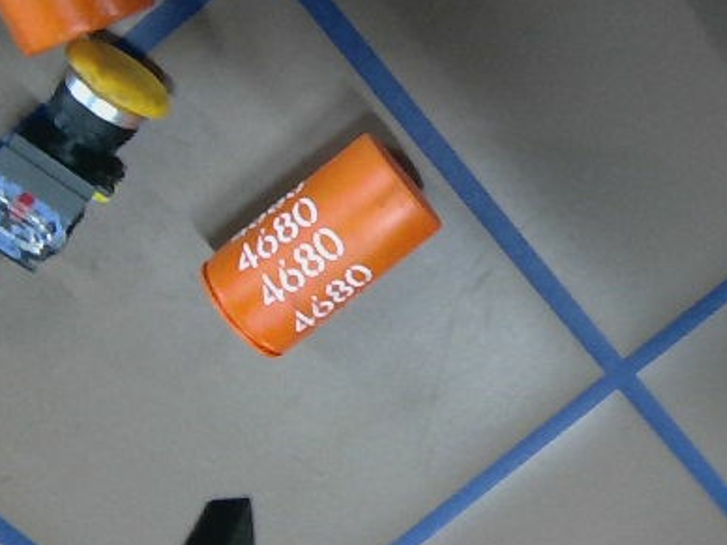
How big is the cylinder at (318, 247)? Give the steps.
Physical size ≈ 8.2 cm
Edges: (227, 321), (409, 176)
Size in pixels = √((409 - 227)² + (321 - 176)²) = 233 px
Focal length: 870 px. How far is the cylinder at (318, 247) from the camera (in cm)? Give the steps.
Distance from the camera = focal length · physical size / size in pixels = 870 · 8.2 / 233 = 30.6 cm
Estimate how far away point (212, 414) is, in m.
0.365
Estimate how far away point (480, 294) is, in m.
0.371
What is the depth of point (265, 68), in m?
0.330
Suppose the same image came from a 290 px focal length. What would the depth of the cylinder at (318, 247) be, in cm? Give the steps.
Distance from the camera = focal length · physical size / size in pixels = 290 · 8.2 / 233 = 10.2 cm
